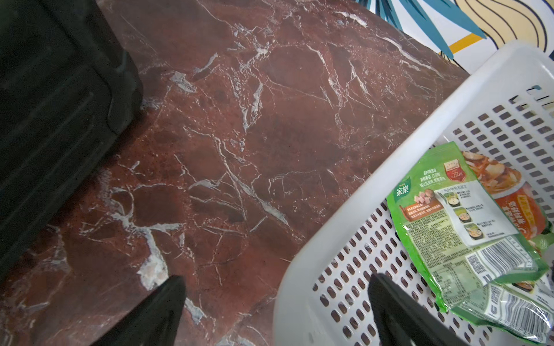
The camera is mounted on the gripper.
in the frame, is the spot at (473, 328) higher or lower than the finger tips lower
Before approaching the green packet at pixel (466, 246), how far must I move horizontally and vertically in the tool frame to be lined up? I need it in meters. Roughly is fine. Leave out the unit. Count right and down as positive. [0.19, 0.06]
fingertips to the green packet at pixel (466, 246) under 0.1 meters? no
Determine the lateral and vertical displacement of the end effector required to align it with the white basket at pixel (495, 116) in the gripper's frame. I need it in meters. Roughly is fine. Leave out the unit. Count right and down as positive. [0.26, -0.04]
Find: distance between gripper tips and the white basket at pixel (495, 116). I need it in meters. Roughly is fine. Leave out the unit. 0.31
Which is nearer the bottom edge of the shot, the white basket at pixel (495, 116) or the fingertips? the fingertips
